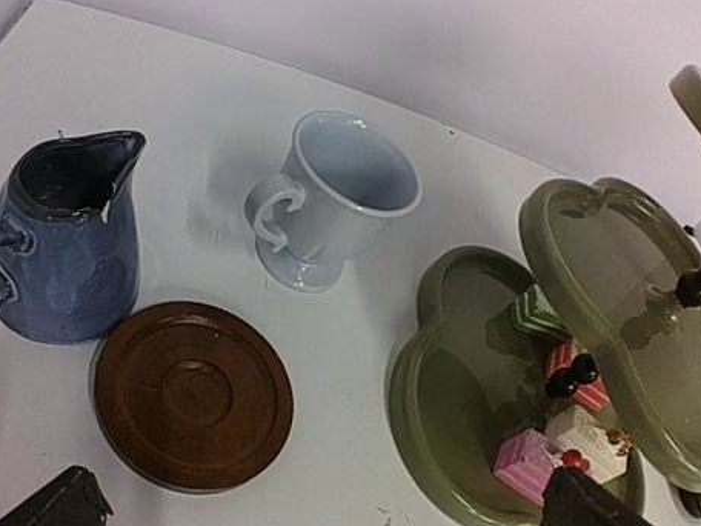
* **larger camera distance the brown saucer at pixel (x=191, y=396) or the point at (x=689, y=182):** the point at (x=689, y=182)
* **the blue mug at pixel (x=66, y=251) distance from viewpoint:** 214 mm
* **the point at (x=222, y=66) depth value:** 469 mm
